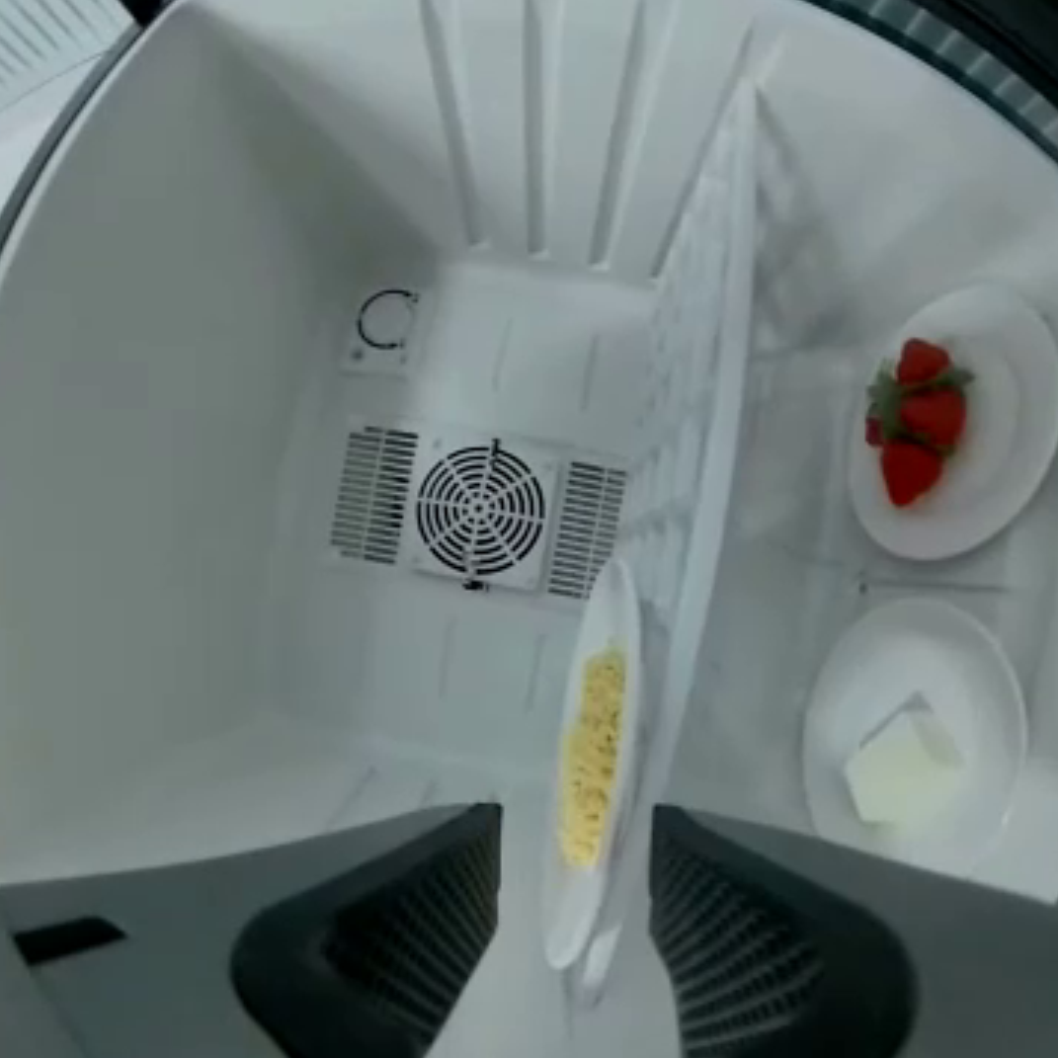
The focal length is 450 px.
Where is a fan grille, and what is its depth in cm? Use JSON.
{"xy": [478, 502], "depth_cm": 26.6}
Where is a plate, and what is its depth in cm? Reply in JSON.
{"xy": [979, 505], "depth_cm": 17.0}
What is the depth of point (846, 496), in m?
0.291
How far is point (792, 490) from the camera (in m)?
0.294
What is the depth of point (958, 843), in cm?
15.1
